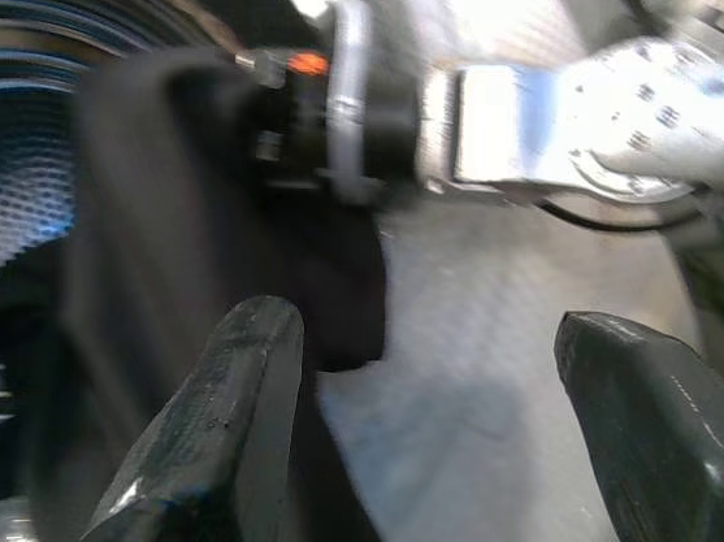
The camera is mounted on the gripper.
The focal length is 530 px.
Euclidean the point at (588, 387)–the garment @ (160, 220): 121 millimeters
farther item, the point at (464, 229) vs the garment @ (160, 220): The point at (464, 229)
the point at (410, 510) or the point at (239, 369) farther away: The point at (410, 510)
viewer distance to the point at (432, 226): 276 millimeters
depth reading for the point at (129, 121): 158 millimeters
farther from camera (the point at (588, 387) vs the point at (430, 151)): The point at (430, 151)
